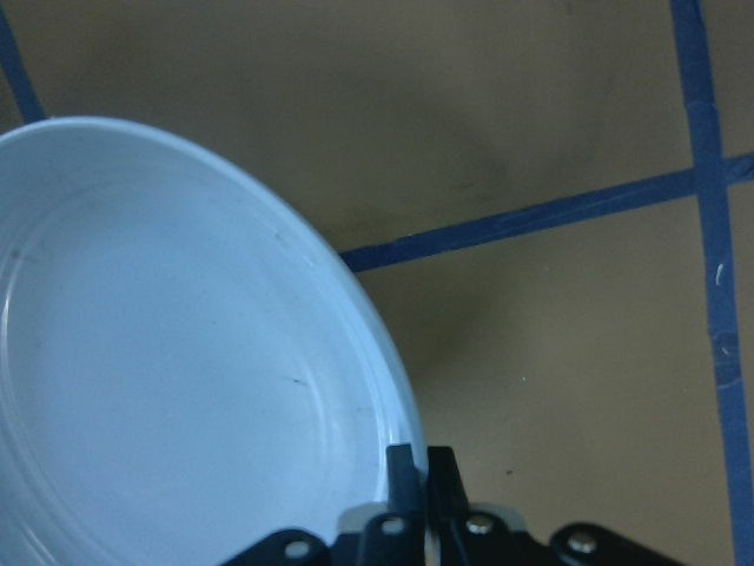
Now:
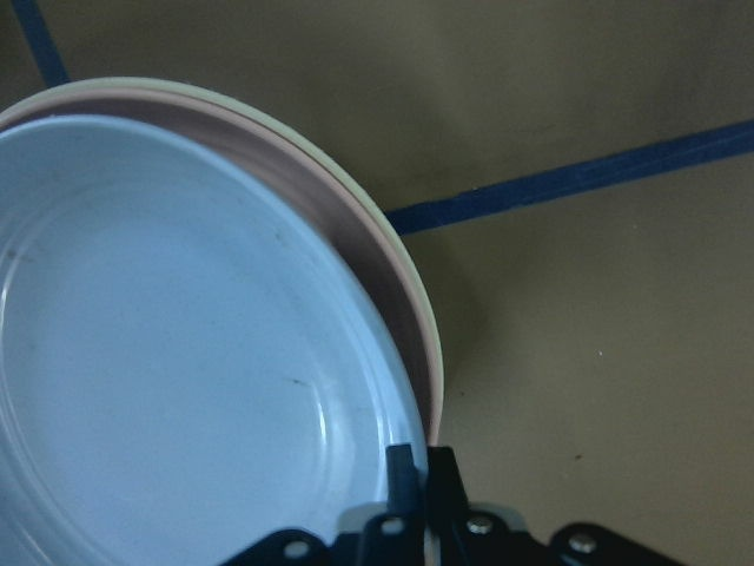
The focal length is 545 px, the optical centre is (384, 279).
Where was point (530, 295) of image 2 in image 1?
[460, 327]
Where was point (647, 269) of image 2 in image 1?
[559, 305]
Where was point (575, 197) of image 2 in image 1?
[495, 243]
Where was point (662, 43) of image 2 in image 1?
[562, 116]
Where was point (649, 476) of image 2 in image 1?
[571, 489]
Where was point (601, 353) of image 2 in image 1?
[523, 378]
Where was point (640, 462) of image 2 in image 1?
[562, 476]
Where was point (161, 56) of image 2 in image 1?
[138, 117]
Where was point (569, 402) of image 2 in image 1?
[498, 422]
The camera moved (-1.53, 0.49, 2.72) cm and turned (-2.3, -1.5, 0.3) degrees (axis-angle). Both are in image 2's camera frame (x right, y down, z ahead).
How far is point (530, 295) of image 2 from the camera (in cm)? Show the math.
Match in image 1: (460, 327)
Lens distortion: small
Without the rotation = (460, 327) rotated by (2.3, 1.5, -0.3) degrees = (475, 305)
Disparity in x = 475 - 530 = -55 px
Pixels from centre = 475 - 384 = 91 px
Depth = (focal length * move right - pixels from centre * move ahead) / disparity = (545 * (-1.53) - 91 * 2.72) / (-55) = (-833.85 - 247.52) / (-55) = -1081.37 / (-55) = 19.7 cm
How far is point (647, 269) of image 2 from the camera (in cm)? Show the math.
Match in image 1: (559, 305)
Lens distortion: small
Without the rotation = (559, 305) rotated by (2.3, 1.5, -0.3) degrees = (575, 282)
Disparity in x = 575 - 647 = -72 px
Pixels from centre = 575 - 384 = 191 px
Depth = (focal length * move right - pixels from centre * move ahead) / disparity = (545 * (-1.53) - 191 * 2.72) / (-72) = (-833.85 - 519.52) / (-72) = -1353.37 / (-72) = 18.8 cm
